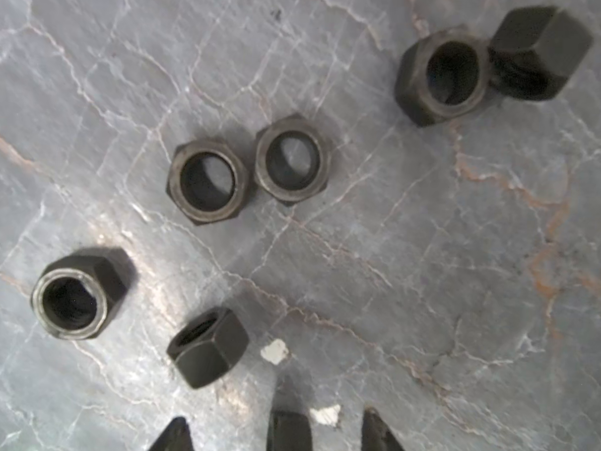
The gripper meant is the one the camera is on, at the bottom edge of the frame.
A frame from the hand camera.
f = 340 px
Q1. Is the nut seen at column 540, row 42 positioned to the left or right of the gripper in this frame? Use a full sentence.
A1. Relative to the gripper, the nut seen at column 540, row 42 is on the right.

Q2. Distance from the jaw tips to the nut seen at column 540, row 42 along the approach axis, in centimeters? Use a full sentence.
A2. Along the gripper's pointing direction, the nut seen at column 540, row 42 lies ahead of the fingertips by 2.9 centimeters.

